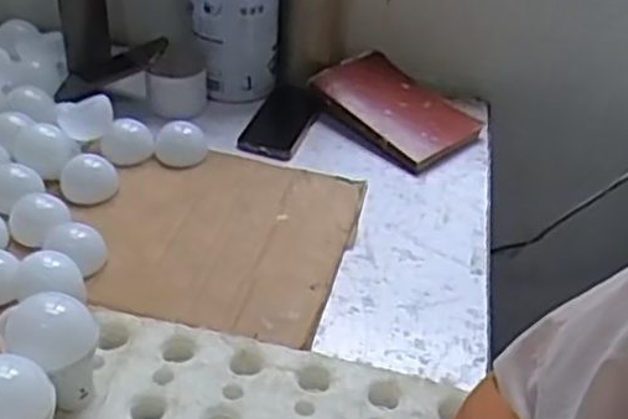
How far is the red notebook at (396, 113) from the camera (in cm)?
116.0
